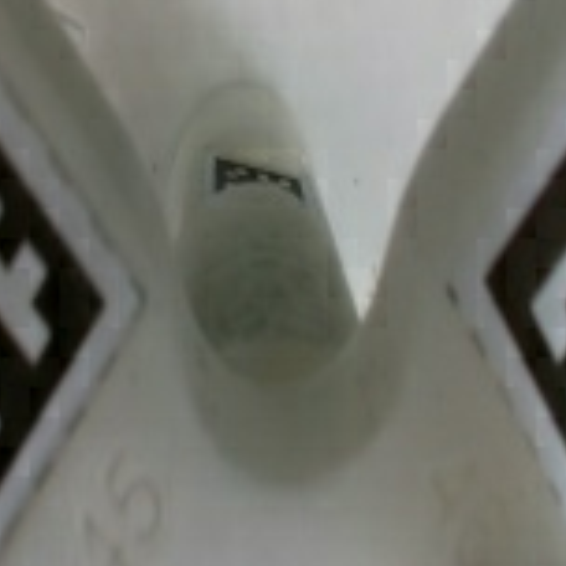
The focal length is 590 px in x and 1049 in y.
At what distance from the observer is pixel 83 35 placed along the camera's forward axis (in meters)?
0.16

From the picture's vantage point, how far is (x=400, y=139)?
17.7 cm

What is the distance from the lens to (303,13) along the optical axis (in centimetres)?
16.6

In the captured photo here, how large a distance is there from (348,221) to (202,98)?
0.05m

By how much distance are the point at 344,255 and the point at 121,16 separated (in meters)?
0.08

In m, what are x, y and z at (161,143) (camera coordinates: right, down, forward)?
(-0.035, -0.023, 0.168)

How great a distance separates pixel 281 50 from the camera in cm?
16.7

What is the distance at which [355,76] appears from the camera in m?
0.17

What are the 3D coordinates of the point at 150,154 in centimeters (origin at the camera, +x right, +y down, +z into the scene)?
(-3.8, -2.1, 16.9)

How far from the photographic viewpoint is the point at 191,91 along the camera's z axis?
16.7cm

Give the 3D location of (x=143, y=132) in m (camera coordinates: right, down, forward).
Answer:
(-0.040, -0.025, 0.167)

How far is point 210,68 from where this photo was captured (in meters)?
0.17

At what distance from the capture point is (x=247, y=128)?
0.15m

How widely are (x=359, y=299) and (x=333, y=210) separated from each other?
0.02 metres

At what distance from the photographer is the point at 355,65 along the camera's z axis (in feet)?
0.56
